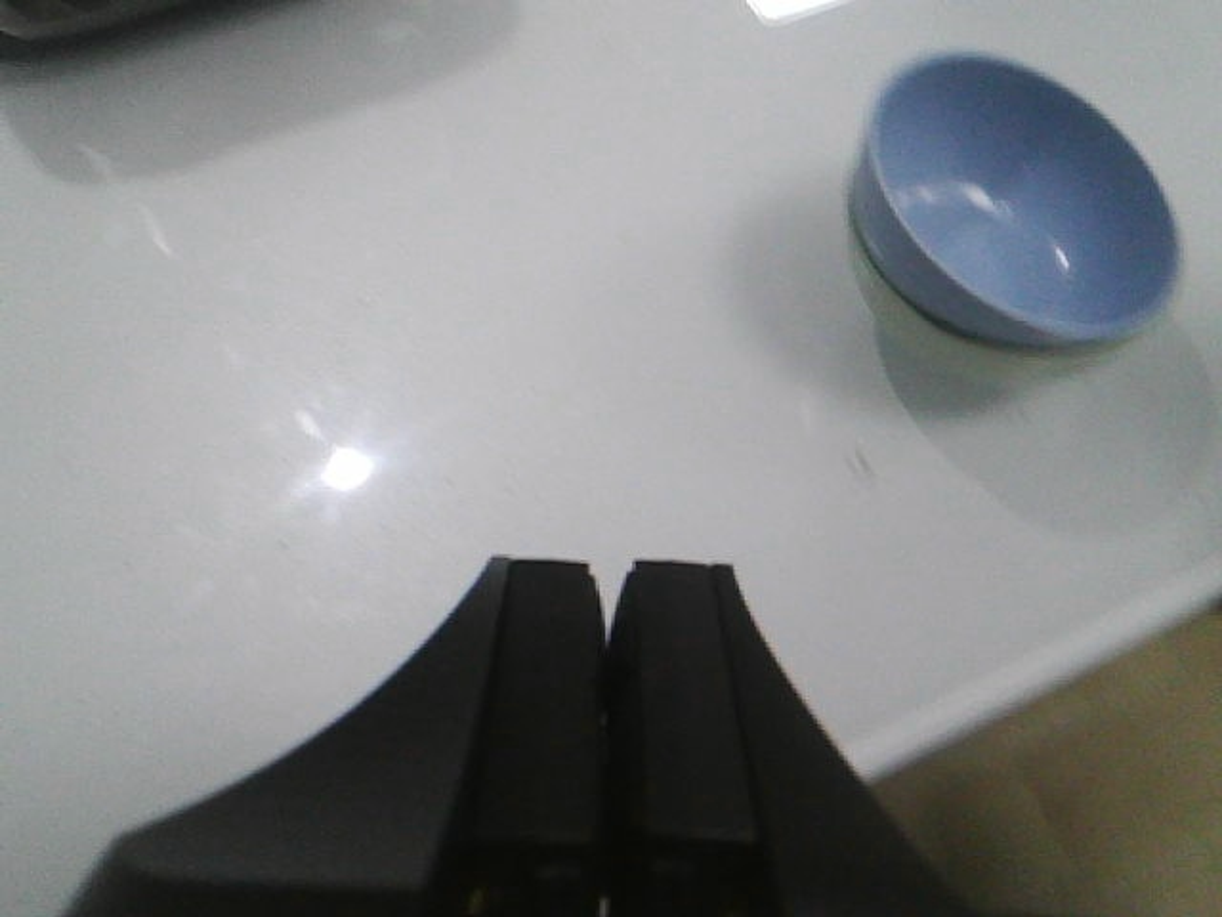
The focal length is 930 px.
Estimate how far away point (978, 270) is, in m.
0.438
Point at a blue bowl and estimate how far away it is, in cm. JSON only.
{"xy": [1007, 209], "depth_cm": 43.8}
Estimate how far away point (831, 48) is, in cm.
52.8
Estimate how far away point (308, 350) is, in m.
0.435
